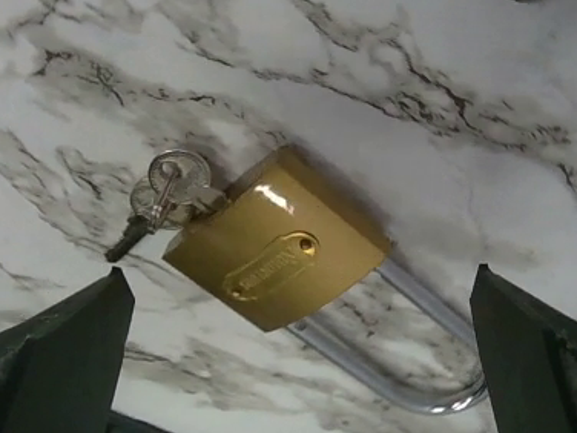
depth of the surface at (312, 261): 178 millimeters
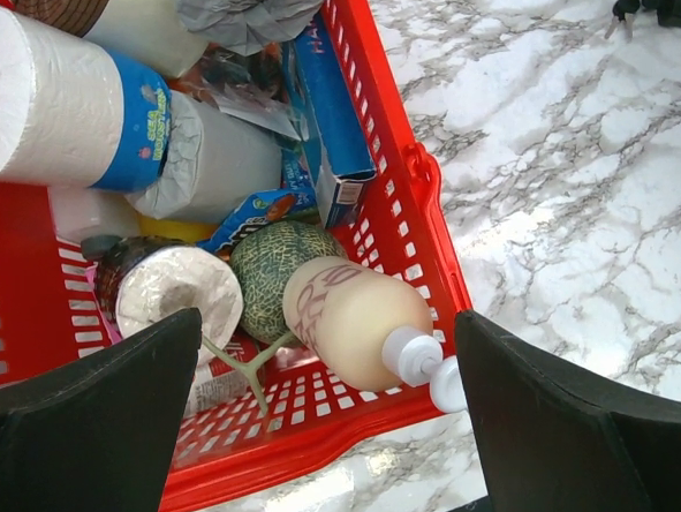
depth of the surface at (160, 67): 381 millimeters
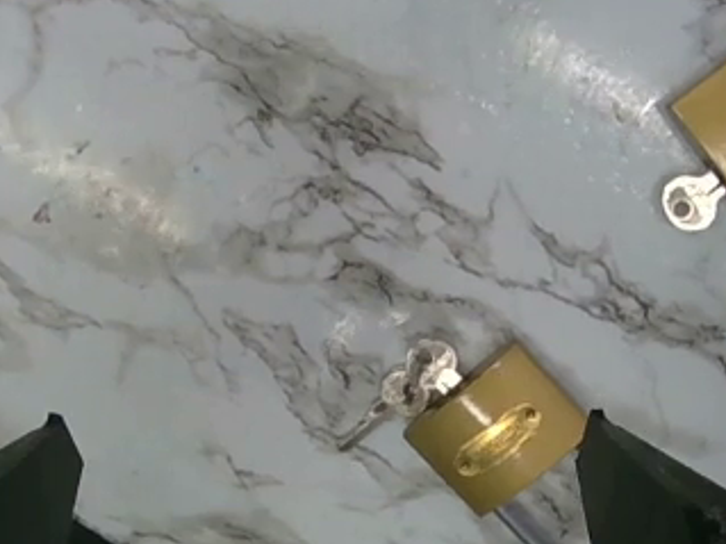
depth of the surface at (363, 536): 361 millimeters
